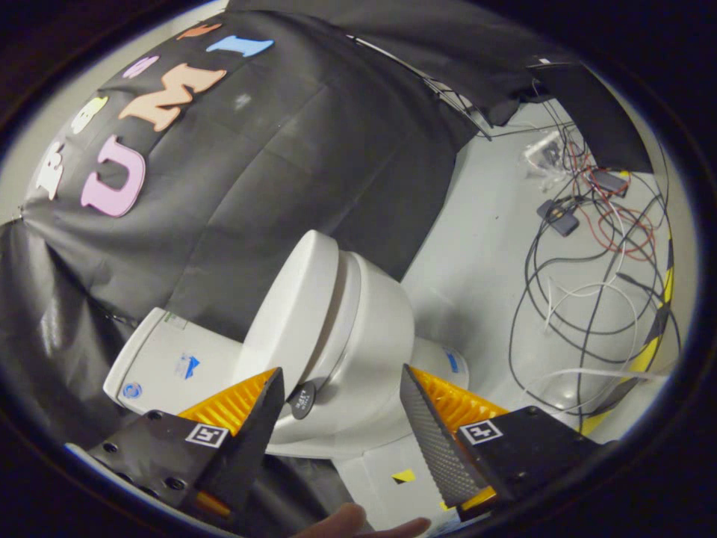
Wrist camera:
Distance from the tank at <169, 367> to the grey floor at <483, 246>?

Estimated: 86.2 cm.

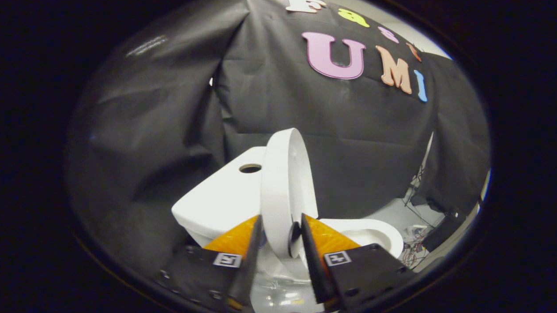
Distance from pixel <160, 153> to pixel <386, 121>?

Estimated: 88.3 cm.

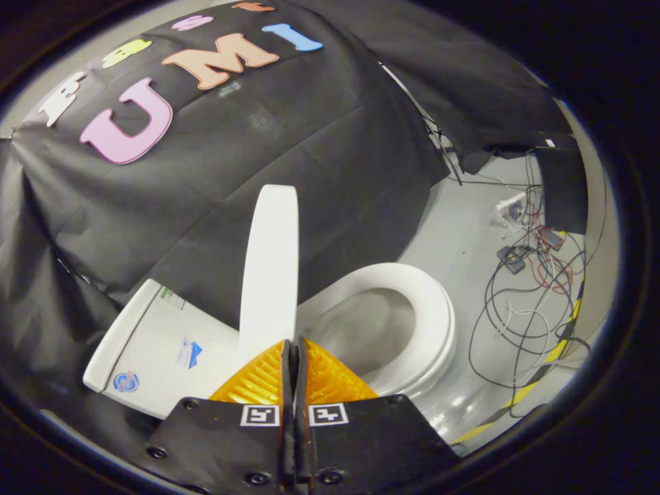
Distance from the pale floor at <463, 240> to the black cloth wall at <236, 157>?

Estimated: 88.1 cm.

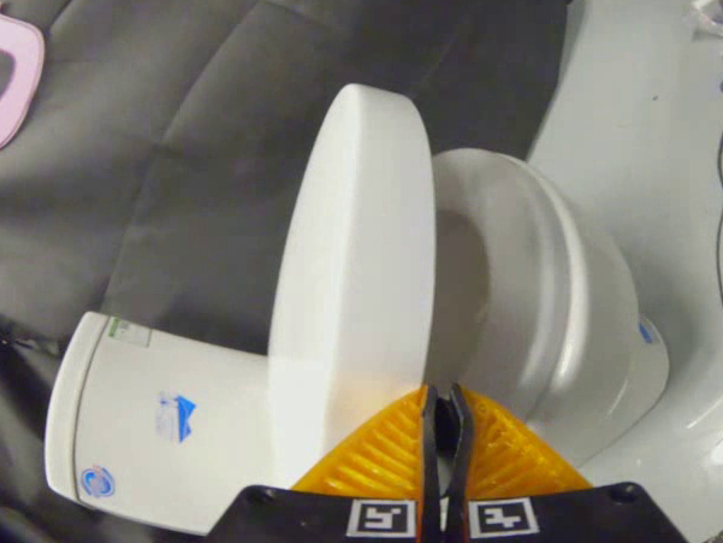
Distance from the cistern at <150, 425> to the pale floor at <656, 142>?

Estimated: 86.1 cm.

